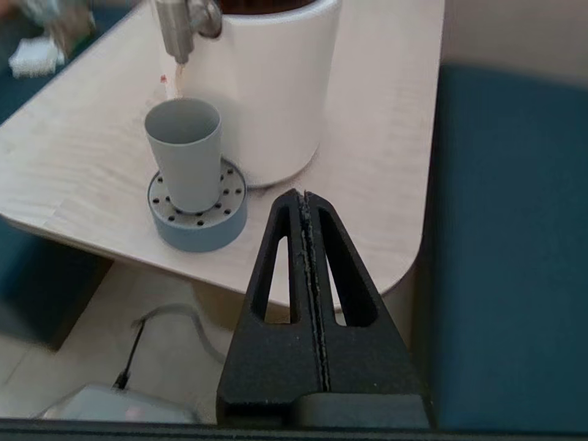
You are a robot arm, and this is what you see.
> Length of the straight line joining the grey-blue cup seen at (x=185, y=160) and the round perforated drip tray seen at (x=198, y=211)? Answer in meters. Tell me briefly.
They're about 0.086 metres apart.
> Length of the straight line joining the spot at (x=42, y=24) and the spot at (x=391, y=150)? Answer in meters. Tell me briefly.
They're about 1.226 metres apart.
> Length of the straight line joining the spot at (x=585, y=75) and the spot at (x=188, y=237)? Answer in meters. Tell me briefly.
They're about 1.510 metres apart.
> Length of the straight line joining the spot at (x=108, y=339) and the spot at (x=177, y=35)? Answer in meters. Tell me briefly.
They're about 1.057 metres apart.
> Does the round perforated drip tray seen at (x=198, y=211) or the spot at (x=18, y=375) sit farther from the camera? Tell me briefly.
Probably the spot at (x=18, y=375).
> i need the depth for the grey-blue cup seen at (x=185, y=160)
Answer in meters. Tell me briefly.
0.382 metres or so.
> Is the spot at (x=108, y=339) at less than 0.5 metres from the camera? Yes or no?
no
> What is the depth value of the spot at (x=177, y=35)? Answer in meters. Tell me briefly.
Around 0.332 metres.
